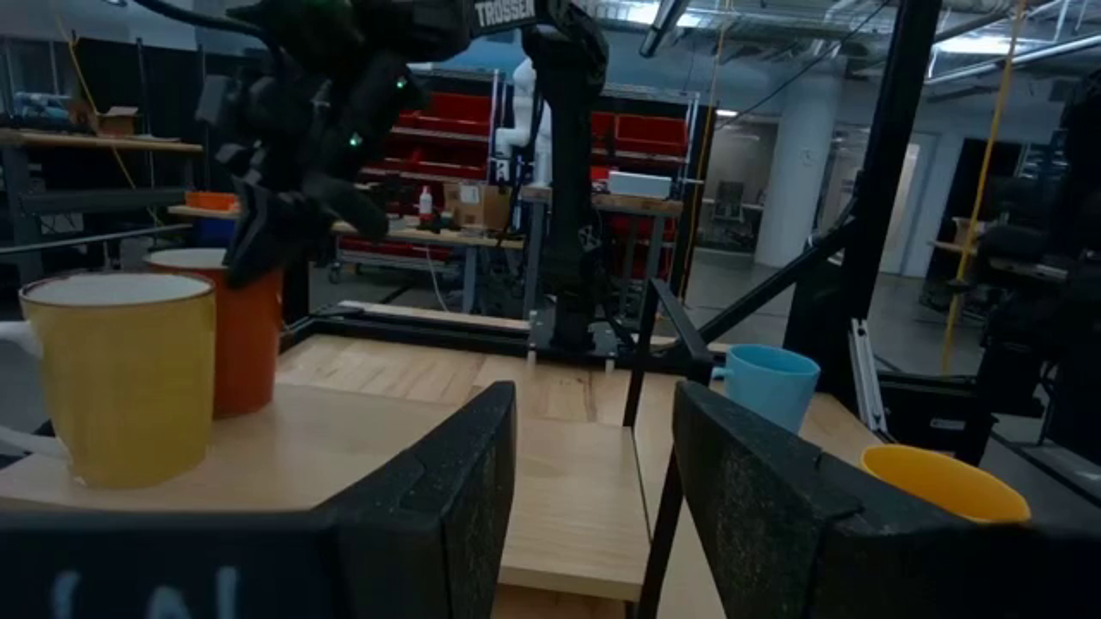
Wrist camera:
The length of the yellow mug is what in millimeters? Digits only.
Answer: 133
